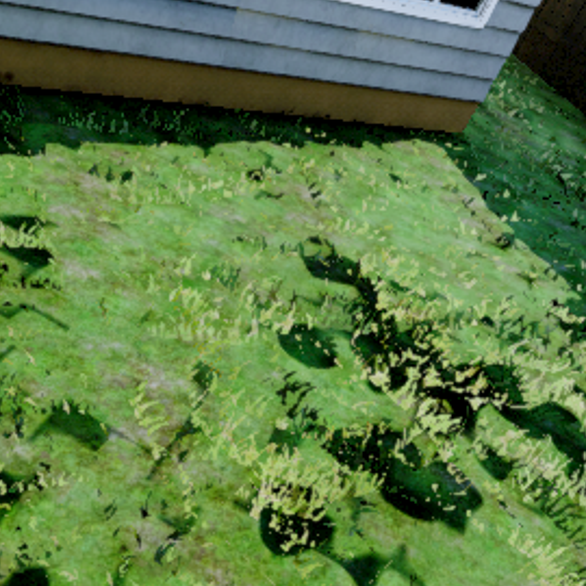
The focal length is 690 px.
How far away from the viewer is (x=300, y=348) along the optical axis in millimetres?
4338

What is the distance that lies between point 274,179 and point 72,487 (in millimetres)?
3332

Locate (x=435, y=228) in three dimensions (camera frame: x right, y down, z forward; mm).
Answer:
(1187, -539, 6048)

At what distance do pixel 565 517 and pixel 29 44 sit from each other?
485 centimetres

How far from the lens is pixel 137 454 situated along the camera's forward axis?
336 centimetres

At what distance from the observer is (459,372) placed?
4684mm

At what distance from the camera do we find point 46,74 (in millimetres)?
5368

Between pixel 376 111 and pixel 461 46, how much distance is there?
970 millimetres

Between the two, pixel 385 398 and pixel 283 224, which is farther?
pixel 283 224

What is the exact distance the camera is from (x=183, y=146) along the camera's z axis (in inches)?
222

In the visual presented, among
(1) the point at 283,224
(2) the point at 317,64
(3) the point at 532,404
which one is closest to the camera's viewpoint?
(3) the point at 532,404

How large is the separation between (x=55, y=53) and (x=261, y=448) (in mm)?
3536

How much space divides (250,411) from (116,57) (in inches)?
129

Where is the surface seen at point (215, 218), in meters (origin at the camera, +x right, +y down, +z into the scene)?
(-0.58, -0.54, 5.06)

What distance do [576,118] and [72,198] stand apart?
735 cm

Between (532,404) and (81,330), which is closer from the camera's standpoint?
(81,330)

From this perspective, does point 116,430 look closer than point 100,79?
Yes

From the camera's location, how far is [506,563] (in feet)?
12.1

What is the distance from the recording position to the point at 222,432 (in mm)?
3568

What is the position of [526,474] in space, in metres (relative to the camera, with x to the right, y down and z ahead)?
(1.38, 1.09, 4.25)

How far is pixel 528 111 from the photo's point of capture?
9169 mm

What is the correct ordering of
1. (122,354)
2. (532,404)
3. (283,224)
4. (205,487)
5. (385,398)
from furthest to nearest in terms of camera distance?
(283,224) → (532,404) → (385,398) → (122,354) → (205,487)

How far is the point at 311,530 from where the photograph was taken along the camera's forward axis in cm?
341
